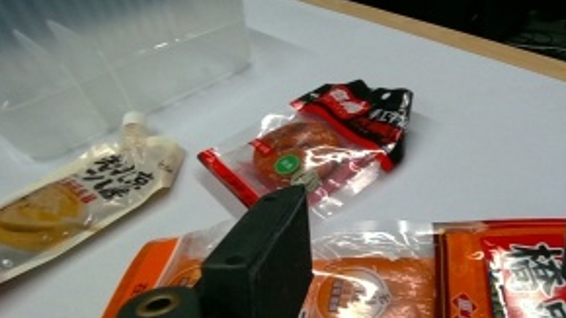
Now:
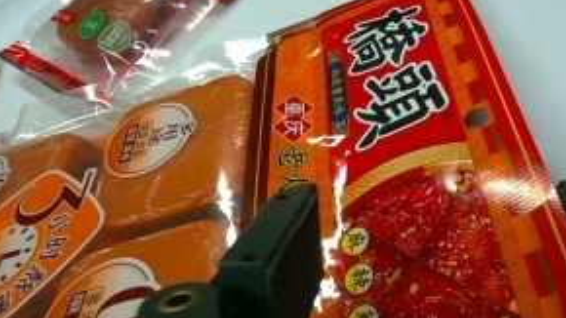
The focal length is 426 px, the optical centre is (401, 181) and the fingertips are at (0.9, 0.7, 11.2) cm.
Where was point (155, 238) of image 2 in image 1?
out of view
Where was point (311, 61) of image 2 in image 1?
[472, 262]
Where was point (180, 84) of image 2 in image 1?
[364, 247]
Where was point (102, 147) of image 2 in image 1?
[312, 291]
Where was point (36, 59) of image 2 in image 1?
[222, 166]
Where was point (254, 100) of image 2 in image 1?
[436, 289]
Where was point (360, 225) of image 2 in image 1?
out of view
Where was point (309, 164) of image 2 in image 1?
out of view
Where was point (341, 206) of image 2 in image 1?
out of view
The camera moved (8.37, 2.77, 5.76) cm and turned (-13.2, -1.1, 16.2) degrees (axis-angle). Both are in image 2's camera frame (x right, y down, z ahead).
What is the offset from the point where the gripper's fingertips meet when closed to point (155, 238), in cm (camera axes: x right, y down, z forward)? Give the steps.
Match in image 1: out of view, so can't triangulate
Depth by eye ≈ 13.0 cm
Right of the camera = (x − centre x) × depth / focal length = (155 − 401) × 13.0 / 426 = -7.5 cm
Down from the camera = (y − centre y) × depth / focal length = (238 − 181) × 13.0 / 426 = 1.7 cm
From the fingertips = (right, down, depth) − fingertips = (-7.5, 1.7, 13.0) − (0.9, 0.7, 11.2) = (-8.4, 1.0, 1.8) cm
Is that point where the fingertips would close? no
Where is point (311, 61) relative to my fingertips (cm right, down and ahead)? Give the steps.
Match in image 1: (472, 262)
Lens distortion: small
Without the rotation = (472, 262) rotated by (13.2, 1.1, -16.2) degrees = (485, 140)
Shift in x = 485 − 311 = 174 px
Pixels from centre = 485 − 401 = 84 px
Depth = (focal length × move right − pixels from centre × move ahead) / shift = (426 × 8.37 − 84 × 5.76) / 174 = (3565.62 − 483.84) / 174 = 3081.78 / 174 = 17.7 cm
Right of the camera = (x − centre x) × depth / focal length = (311 − 401) × 17.7 / 426 = -3.7 cm
Down from the camera = (y − centre y) × depth / focal length = (61 − 181) × 17.7 / 426 = -5.0 cm
From the fingertips = (right, down, depth) − fingertips = (-3.7, -5.0, 17.7) − (0.9, 0.7, 11.2) = (-4.6, -5.7, 6.5) cm
Is that point where the fingertips would close? no
